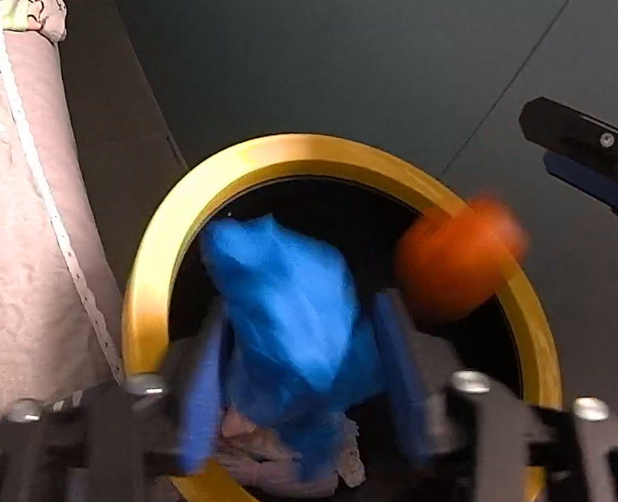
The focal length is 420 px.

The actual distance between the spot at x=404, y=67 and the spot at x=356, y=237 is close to 23 cm.
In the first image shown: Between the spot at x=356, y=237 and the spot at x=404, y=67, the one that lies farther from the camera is the spot at x=404, y=67.
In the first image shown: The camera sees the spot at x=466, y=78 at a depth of 37 cm.
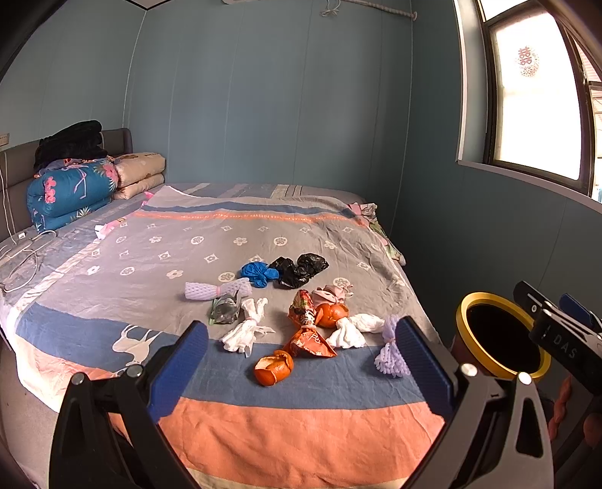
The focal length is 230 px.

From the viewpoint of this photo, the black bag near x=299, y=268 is 55 cm away.
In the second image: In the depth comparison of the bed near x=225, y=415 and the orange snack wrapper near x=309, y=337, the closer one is the bed.
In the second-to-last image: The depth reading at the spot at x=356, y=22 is 45 cm.
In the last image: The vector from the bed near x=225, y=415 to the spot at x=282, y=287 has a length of 34 cm.
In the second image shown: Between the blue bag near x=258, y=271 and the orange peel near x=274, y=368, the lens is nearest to the orange peel.
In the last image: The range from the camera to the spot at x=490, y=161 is 81 cm.
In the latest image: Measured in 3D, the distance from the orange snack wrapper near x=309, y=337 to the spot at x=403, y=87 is 195 cm.
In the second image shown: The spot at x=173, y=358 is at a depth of 8 cm.
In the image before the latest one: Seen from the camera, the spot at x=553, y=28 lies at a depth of 28 cm.
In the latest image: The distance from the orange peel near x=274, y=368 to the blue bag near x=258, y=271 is 29 cm.
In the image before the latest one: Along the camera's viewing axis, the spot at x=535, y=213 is 35 cm out.
